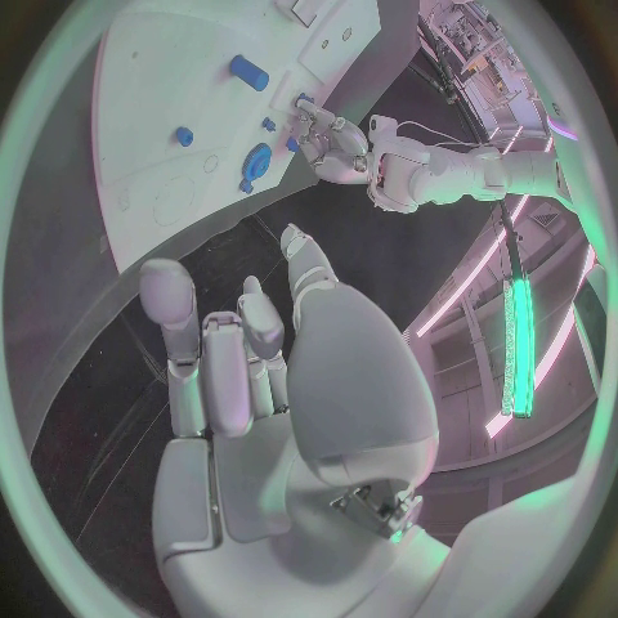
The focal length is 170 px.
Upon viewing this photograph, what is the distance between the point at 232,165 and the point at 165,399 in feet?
2.32

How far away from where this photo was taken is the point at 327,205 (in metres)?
0.97

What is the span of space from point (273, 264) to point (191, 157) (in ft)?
2.56

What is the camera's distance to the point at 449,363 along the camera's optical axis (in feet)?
7.40

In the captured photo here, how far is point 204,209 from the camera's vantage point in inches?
9.41

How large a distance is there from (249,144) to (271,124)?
43mm

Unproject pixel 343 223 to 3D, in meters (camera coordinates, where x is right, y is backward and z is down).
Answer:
(0.243, -1.011, -0.424)

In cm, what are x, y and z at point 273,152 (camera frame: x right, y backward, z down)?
(-6.0, -29.0, -24.9)

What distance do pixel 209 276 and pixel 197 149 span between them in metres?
0.64

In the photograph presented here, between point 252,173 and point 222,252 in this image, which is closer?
point 252,173

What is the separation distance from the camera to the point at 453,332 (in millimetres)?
2372

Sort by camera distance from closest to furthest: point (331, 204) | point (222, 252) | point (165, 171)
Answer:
point (165, 171)
point (222, 252)
point (331, 204)

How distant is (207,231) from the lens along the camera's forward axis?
296 mm

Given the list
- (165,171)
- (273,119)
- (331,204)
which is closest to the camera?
(165,171)

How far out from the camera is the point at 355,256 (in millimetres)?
1076

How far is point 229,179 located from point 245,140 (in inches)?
2.40

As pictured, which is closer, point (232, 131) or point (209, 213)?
point (232, 131)

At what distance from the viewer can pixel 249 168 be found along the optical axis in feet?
0.81

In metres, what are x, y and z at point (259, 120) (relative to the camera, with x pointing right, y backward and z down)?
(-0.064, -0.191, -0.219)

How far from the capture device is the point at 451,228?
2.996 ft

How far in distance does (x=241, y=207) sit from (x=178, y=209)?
0.18 m

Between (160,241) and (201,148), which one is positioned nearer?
(201,148)

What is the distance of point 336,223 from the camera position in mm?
1017
